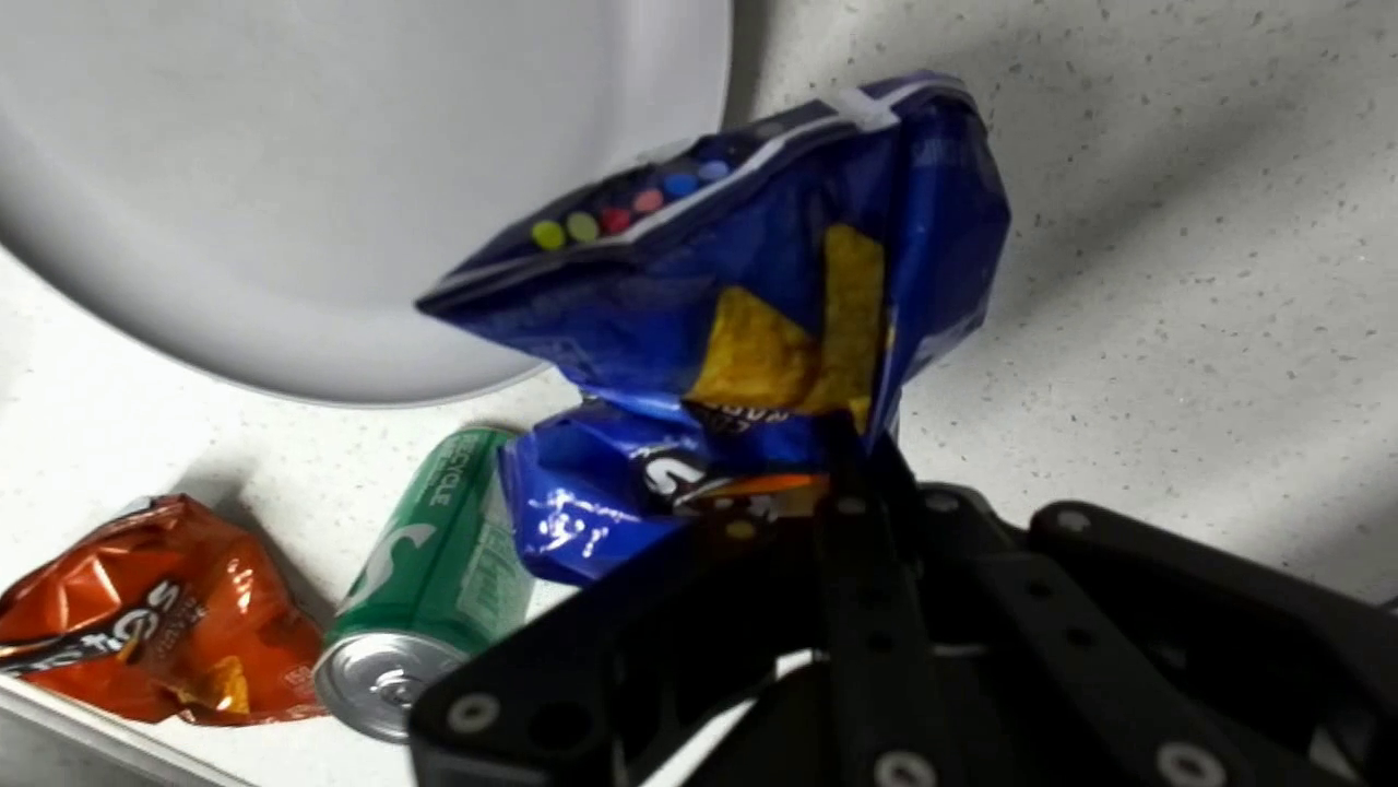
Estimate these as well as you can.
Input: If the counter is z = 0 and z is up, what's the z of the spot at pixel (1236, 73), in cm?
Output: About 0.0 centimeters
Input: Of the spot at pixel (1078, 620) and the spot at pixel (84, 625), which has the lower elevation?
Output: The spot at pixel (84, 625)
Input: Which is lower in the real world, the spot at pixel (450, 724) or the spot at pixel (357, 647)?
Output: The spot at pixel (357, 647)
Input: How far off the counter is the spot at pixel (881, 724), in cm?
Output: About 20.7 centimeters
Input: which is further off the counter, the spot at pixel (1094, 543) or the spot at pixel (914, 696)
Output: The spot at pixel (914, 696)
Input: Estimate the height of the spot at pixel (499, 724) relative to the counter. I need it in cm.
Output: About 20.3 centimeters
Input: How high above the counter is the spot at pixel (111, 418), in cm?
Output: About 0.0 centimeters
